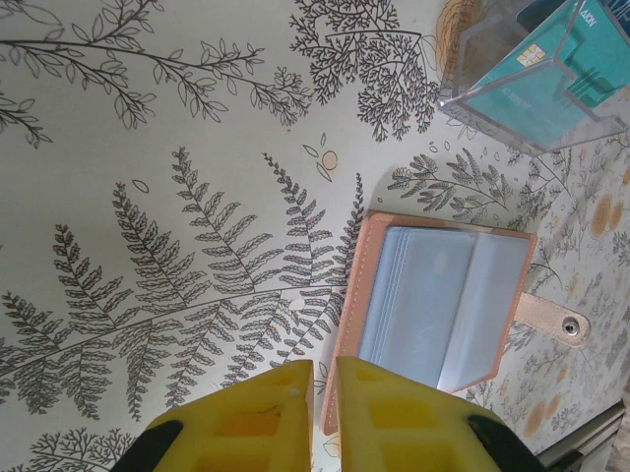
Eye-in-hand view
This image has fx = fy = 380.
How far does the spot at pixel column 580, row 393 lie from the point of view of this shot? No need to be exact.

Close to 45 cm.

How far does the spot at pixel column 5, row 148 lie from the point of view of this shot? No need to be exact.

Close to 9 cm.

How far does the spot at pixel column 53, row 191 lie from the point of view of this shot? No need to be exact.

Close to 10 cm.

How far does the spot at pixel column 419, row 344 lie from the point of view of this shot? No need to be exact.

Close to 19 cm.

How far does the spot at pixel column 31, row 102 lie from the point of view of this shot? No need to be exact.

Close to 9 cm.

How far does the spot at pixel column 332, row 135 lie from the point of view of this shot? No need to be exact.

Close to 14 cm.

